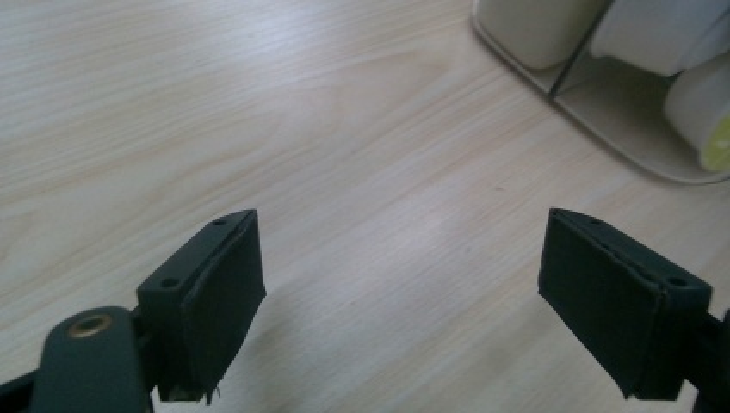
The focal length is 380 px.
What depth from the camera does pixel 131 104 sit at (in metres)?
0.16

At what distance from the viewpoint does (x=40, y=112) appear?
15.2cm

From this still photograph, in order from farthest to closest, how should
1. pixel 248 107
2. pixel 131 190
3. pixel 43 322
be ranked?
pixel 248 107, pixel 131 190, pixel 43 322

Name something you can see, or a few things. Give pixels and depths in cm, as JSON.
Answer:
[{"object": "box", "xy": [603, 78], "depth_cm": 17.9}]

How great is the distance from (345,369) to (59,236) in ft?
0.35

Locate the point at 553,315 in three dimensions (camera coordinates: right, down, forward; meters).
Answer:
(0.063, 0.036, 0.124)

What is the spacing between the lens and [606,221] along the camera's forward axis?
5.71 inches

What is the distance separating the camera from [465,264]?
0.431 feet

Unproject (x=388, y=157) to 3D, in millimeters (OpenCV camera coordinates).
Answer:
(9, -20, 153)

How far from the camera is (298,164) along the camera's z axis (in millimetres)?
148

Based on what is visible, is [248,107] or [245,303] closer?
[245,303]

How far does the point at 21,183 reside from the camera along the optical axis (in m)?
0.14

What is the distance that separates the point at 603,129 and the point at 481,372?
121mm

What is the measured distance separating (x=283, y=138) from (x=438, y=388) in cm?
10.8

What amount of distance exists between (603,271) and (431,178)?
8.2cm

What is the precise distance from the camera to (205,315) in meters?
0.07

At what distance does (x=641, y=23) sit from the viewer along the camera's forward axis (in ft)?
0.43

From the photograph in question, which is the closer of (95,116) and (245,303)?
(245,303)
